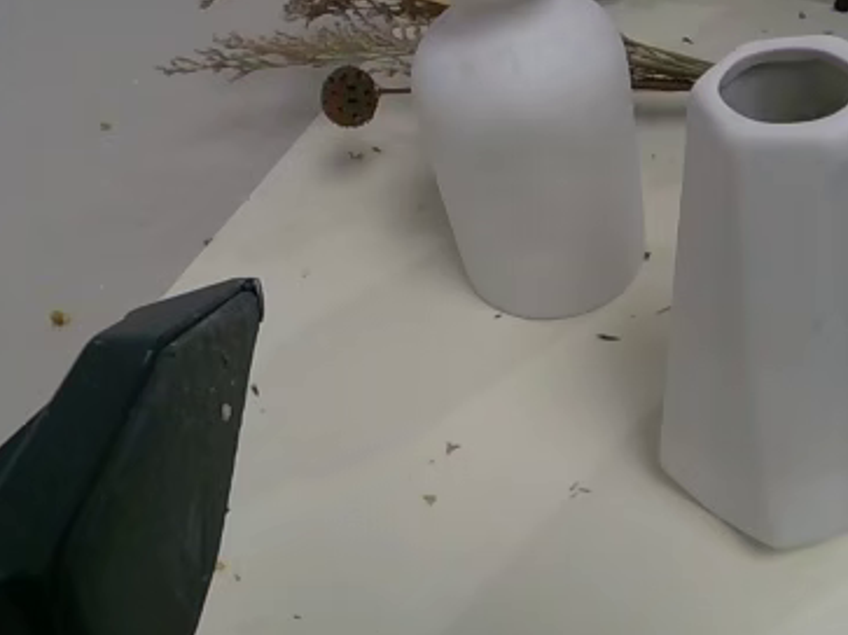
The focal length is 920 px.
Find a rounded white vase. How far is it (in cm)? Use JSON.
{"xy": [517, 68], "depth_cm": 28.1}
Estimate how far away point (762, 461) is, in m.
0.236
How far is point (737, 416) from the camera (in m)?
0.233
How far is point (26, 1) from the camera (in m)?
0.681
